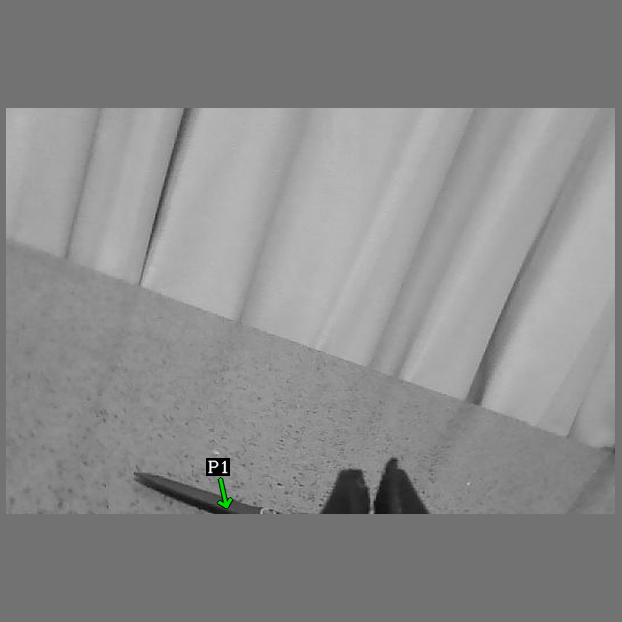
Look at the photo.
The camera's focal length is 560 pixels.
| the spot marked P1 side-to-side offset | Left by 8.6 centimetres |
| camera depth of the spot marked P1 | 33.9 centimetres |
